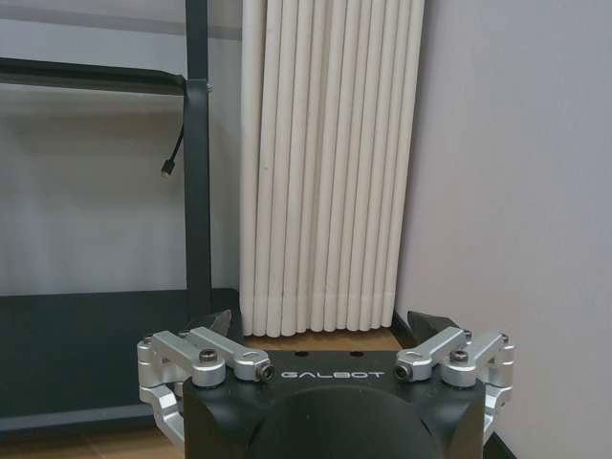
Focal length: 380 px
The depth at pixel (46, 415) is 55.0 cm.
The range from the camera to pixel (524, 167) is 54.6 cm.
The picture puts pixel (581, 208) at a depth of 45.7 cm.
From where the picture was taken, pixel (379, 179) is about 83.3 cm away.
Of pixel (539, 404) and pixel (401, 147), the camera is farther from pixel (401, 147).
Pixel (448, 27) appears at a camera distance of 72.4 cm.
